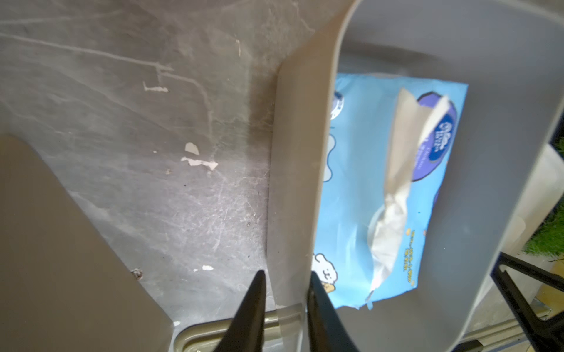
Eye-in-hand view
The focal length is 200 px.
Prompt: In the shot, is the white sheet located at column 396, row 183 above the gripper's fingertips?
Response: yes

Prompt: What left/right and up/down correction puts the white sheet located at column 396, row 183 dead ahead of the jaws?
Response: right: 2.2 inches, up: 1.5 inches

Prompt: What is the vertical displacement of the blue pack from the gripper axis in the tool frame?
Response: up: 1.4 inches

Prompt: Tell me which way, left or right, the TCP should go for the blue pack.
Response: right

